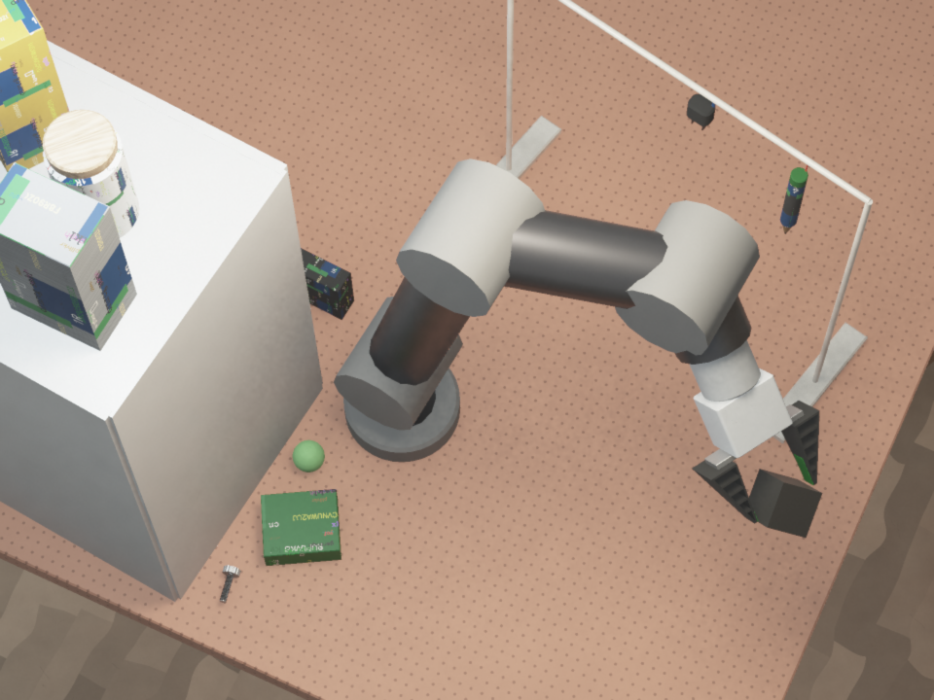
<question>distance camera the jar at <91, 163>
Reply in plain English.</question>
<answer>The range from the camera to the jar at <91, 163> is 1.98m.</answer>
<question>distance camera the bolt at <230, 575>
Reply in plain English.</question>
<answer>The range from the camera to the bolt at <230, 575> is 2.46m.</answer>
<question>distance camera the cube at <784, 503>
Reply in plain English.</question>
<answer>The range from the camera to the cube at <784, 503> is 2.19m.</answer>
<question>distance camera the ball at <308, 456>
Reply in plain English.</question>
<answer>The range from the camera to the ball at <308, 456> is 2.49m.</answer>
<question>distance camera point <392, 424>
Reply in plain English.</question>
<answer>The range from the camera to point <392, 424> is 2.45m.</answer>
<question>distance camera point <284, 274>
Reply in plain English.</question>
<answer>The range from the camera to point <284, 274> is 2.26m.</answer>
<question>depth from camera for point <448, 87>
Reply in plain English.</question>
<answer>Point <448, 87> sits 2.73m from the camera.</answer>
